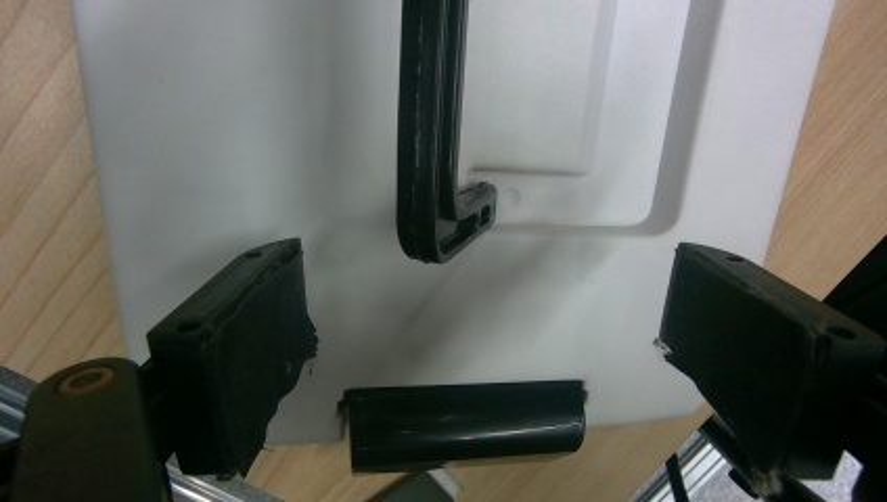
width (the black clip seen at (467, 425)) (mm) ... 22
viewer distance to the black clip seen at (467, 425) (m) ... 0.13
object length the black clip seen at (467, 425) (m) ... 0.07
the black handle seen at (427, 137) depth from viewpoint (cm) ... 7
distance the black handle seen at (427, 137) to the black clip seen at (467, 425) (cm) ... 9
